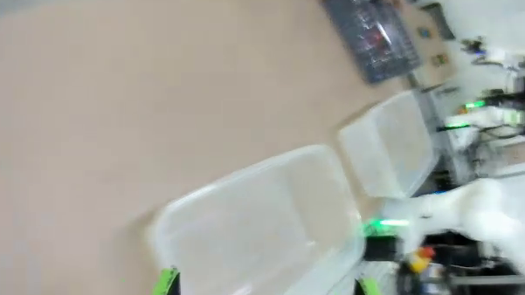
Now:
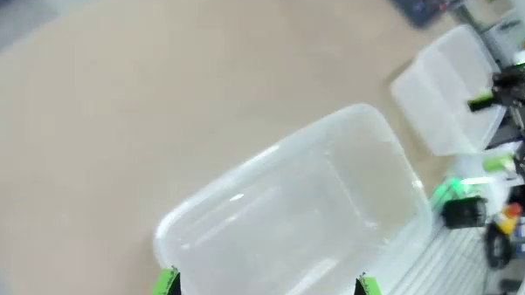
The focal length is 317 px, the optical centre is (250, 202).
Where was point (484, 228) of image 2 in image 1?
[398, 264]
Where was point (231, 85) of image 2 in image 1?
[216, 107]
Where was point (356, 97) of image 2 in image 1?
[312, 137]
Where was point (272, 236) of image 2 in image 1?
[233, 241]
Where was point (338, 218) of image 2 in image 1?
[285, 235]
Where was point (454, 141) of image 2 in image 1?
[386, 186]
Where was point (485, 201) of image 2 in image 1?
[402, 241]
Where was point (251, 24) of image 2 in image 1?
[240, 58]
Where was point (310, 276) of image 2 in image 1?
[259, 280]
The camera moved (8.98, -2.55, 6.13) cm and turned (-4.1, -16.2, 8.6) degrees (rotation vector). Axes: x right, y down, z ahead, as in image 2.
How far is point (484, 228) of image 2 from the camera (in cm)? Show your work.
Match in image 1: (398, 264)
Lens distortion: too large to triangulate
Depth ~ 78.0 cm
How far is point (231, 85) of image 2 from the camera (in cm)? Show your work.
Match in image 1: (216, 107)
Lens distortion: too large to triangulate
Depth ~ 44.0 cm
